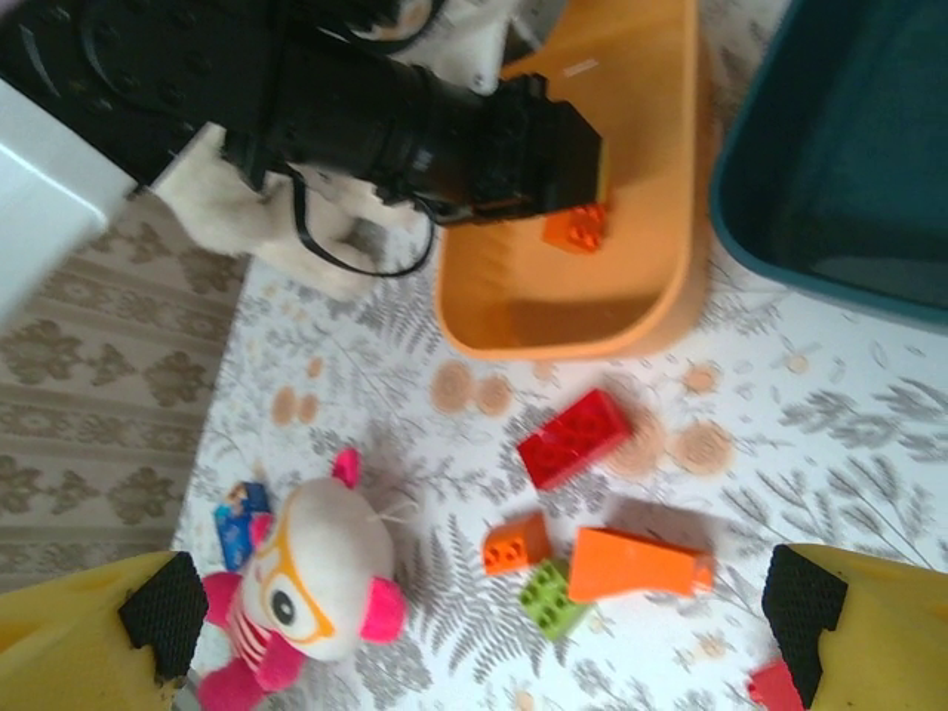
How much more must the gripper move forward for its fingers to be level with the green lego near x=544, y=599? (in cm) 16.7 centimeters
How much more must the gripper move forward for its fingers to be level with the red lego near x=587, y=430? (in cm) 21.3 centimeters
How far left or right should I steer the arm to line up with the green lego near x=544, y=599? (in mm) right 37 millimeters
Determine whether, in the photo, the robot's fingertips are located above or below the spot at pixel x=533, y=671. above
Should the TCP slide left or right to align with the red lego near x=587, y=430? right
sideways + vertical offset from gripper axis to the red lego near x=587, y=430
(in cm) right 6.3 centimeters, then down 10.8 centimeters
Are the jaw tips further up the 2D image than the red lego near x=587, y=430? no
